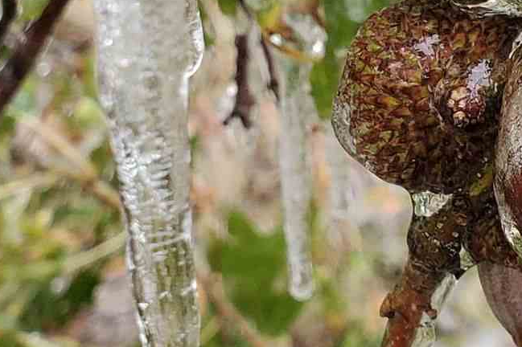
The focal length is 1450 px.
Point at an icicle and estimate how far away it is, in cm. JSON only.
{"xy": [296, 169], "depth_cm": 13.2}
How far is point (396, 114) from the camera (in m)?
0.090
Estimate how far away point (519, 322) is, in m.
0.092
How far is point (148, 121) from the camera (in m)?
0.091
